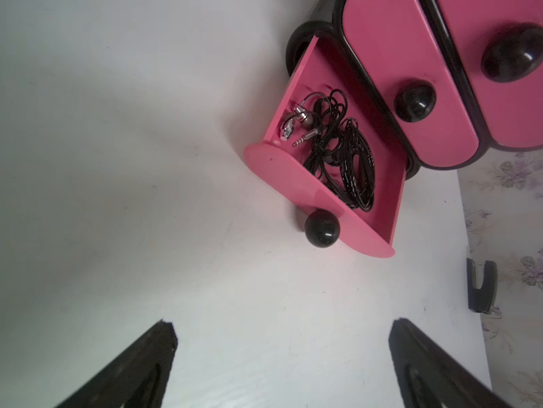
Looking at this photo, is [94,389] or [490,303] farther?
[490,303]

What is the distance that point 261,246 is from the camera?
0.615 ft

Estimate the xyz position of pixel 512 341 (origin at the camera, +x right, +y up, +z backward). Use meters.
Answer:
(0.560, -0.297, -0.497)

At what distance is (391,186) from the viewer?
0.264 m

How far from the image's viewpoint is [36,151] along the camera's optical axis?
0.120 m

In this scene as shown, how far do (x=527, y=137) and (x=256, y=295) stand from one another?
0.243 m

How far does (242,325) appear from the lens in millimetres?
169

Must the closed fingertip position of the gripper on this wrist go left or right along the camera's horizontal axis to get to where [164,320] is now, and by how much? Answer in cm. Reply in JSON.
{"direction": "left", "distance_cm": 6.9}

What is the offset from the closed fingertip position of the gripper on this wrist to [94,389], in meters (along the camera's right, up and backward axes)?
(-0.052, 0.004, 0.032)

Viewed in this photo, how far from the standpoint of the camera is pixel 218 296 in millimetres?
161

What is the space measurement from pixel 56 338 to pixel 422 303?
0.408 m

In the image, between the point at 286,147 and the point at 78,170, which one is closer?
the point at 78,170

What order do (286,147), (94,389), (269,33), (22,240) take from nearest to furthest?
(94,389)
(22,240)
(286,147)
(269,33)

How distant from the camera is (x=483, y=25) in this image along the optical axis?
0.434ft

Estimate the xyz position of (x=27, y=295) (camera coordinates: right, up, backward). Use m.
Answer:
(-0.112, -0.040, -0.112)

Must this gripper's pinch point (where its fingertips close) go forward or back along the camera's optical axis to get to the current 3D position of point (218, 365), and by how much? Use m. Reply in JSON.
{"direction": "forward", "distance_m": 0.059}

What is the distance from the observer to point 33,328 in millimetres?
111

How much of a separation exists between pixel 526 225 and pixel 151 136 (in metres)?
0.754

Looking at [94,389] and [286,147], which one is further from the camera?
[286,147]

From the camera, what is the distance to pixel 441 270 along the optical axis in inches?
15.55

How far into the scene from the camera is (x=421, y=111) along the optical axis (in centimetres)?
17.3

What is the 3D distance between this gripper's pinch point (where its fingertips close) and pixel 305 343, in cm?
12.5

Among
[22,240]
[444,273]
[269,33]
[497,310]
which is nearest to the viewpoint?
[22,240]

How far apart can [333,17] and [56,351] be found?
9.96 inches

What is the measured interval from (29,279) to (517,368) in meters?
0.830

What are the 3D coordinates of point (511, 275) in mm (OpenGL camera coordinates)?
(567, -158, -506)

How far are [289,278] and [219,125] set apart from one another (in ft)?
0.434
